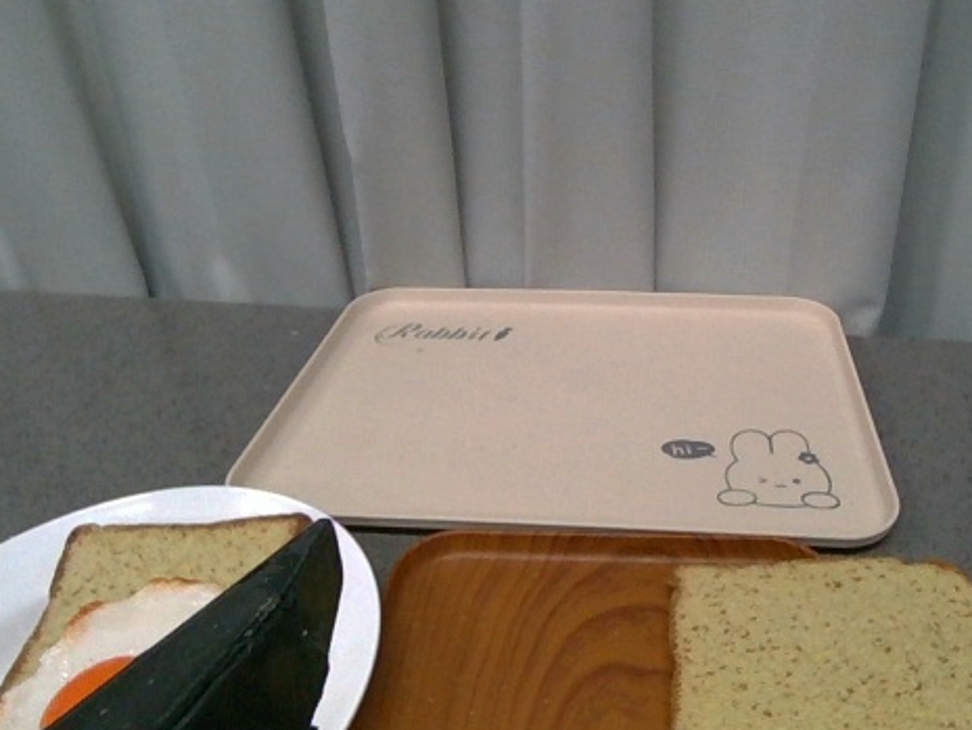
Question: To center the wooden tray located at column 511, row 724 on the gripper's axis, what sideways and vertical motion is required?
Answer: left by 0.045 m, then down by 0.241 m

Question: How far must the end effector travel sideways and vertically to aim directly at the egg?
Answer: left by 0.208 m, then down by 0.197 m

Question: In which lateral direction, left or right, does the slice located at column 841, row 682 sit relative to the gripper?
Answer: right

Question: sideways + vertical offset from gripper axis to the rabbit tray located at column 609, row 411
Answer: left by 0.002 m, then down by 0.235 m

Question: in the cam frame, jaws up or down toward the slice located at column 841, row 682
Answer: down

